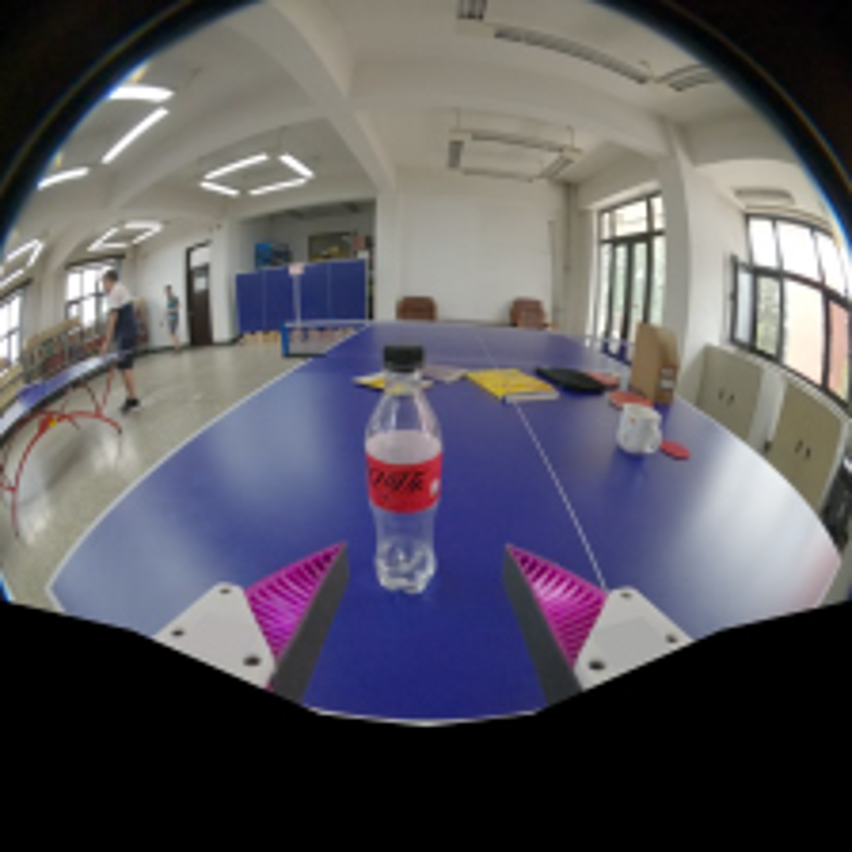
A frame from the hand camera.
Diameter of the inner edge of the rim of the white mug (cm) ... 7.8
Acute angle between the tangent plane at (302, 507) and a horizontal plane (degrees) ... 0
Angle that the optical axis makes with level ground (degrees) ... 23
